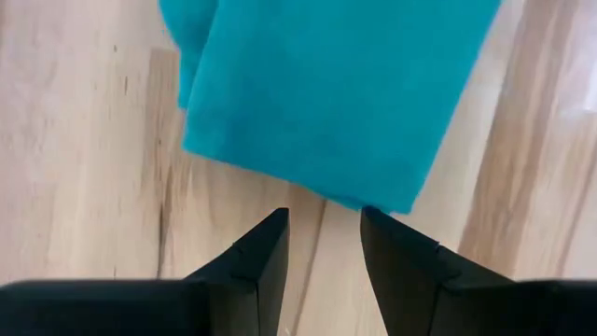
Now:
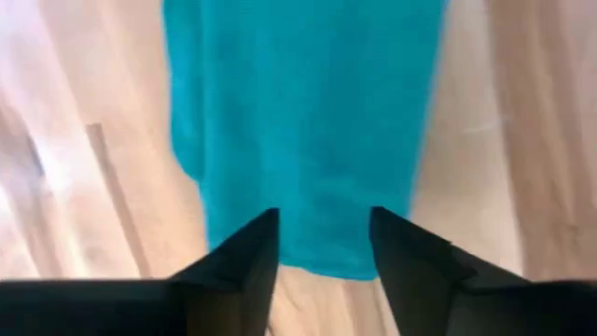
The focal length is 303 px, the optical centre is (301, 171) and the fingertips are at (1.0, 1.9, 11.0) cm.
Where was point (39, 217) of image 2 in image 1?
out of view
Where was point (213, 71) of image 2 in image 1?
out of view
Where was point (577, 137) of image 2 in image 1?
[542, 131]
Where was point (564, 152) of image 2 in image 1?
[530, 140]
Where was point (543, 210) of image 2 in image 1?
[496, 186]
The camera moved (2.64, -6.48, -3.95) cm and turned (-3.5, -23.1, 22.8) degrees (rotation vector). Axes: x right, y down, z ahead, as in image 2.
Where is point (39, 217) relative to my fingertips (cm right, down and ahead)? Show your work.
Match in image 1: out of view, so can't triangulate
Depth by eye ≈ 20.9 cm
Right of the camera ≈ -18.3 cm
Down from the camera ≈ 3.2 cm
Offset = (right, down, depth) - fingertips = (-18.3, 3.2, 20.9) - (1.0, 1.9, 11.0) = (-19.3, 1.3, 9.9) cm
Between the fingers? no
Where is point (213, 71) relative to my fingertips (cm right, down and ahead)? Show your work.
Match in image 1: out of view, so can't triangulate
Depth by eye ≈ 15.1 cm
Right of the camera = (x - centre x) * depth / focal length = (213 - 301) * 15.1 / 303 = -4.4 cm
Down from the camera = (y - centre y) * depth / focal length = (71 - 171) * 15.1 / 303 = -5.0 cm
Offset = (right, down, depth) - fingertips = (-4.4, -5.0, 15.1) - (1.0, 1.9, 11.0) = (-5.4, -6.9, 4.1) cm
Between the fingers? no
